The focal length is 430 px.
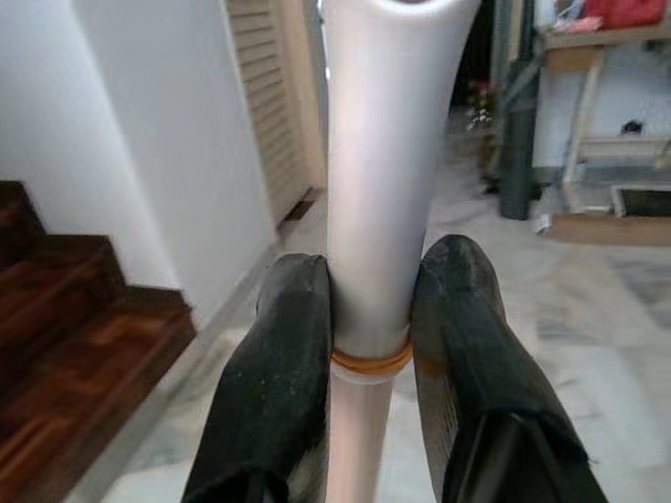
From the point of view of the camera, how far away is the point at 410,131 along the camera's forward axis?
7.2 centimetres

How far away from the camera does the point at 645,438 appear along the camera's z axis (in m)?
0.864

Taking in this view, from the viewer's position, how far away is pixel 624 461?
83.4 cm

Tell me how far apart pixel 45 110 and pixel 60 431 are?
0.654 m

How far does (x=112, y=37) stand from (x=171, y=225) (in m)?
0.412

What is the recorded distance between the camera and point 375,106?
6.9cm

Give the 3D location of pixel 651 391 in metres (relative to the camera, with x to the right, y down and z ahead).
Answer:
(0.690, 0.311, 0.945)

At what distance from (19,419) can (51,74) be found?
68.9 cm

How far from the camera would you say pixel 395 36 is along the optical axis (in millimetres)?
62

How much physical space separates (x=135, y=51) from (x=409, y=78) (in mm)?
1032

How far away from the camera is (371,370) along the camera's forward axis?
9.9cm

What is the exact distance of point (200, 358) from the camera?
1.152 meters

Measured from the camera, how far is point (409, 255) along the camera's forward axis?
0.286 feet

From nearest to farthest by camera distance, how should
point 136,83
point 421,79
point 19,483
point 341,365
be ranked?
point 421,79, point 341,365, point 19,483, point 136,83

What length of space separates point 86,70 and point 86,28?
0.075 metres

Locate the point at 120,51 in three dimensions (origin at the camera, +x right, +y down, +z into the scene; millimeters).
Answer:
(-454, -411, 872)

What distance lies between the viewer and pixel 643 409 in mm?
913

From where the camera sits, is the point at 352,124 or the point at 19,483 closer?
the point at 352,124

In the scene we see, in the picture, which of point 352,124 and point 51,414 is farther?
point 51,414

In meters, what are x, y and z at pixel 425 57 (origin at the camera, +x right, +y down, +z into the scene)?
(0.013, -0.030, 0.065)

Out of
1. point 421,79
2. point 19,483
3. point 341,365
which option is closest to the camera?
point 421,79

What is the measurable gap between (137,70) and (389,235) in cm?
101.6

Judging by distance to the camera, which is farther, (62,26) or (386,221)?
(62,26)
